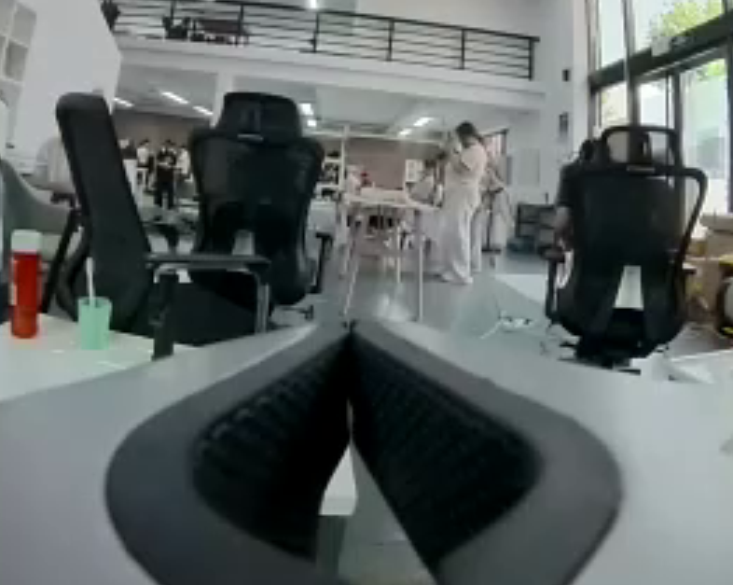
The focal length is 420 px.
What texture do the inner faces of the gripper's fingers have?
The inner faces of the fingers have a ridged, bumpy black texture.

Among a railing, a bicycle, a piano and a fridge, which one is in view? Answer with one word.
Railing

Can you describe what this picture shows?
A gripper is held over a light surface in a bright, open room with office chairs, tables, people in the background and an upper level with a railing.

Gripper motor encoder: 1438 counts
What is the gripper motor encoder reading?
The gripper motor encoder reads 1438 counts.

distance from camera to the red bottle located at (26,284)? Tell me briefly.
The red bottle located at (26,284) lies at roughly 0.72 meters from the camera.

